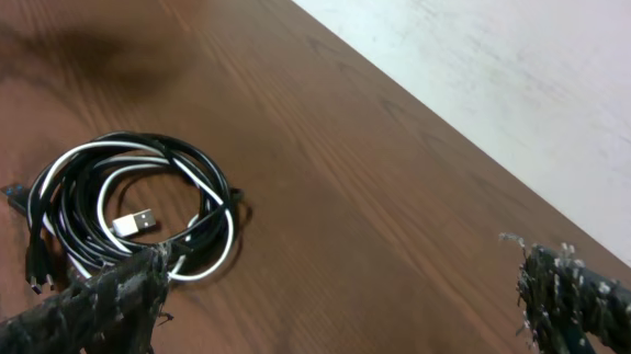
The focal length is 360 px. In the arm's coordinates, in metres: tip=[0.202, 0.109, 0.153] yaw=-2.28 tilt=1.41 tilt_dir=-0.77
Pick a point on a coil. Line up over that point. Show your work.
Coil: pixel (127, 218)
Where the gripper would land: below the image
Offset right in the image ≈ -0.105 m
Offset up in the image ≈ 0.129 m
Image right, in the arm's axes = (cos(yaw), sin(yaw)) = (cos(-2.28), sin(-2.28)) = (-0.651, -0.759)
Image up, in the arm's axes = (-sin(yaw), cos(yaw)) = (0.759, -0.651)
Move = offset right × image right + offset up × image up = -0.105 × (-0.651, -0.759) + 0.129 × (0.759, -0.651) = (0.166, -0.004) m
New position = tip + move = (0.202, 0.109) + (0.166, -0.004) = (0.368, 0.105) m
Length of the move = √(0.166² + (-0.004)²) = 0.166 m
Lined up already (within 0.02 m)? 0.166 ≥ 0.02, so no
